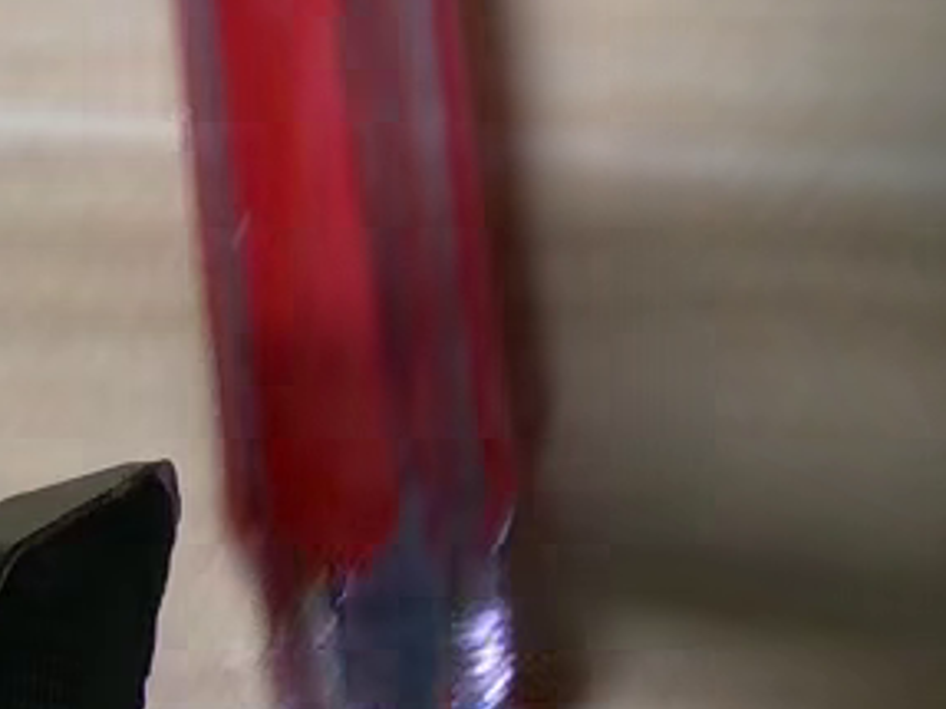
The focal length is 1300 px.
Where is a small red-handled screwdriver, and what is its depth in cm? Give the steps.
Position in the image: (351, 288)
Endpoints: (227, 476), (515, 444)
Span in pixels = sqrt((515 - 227)^2 + (476 - 444)^2) = 290 px
Physical span: about 2.4 cm
Depth = focal length * physical span / span in pixels = 1300 * 2.4 / 290 = 10.8 cm
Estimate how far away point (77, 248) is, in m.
0.126
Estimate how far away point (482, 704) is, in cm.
10.4
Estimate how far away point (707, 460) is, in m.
0.111
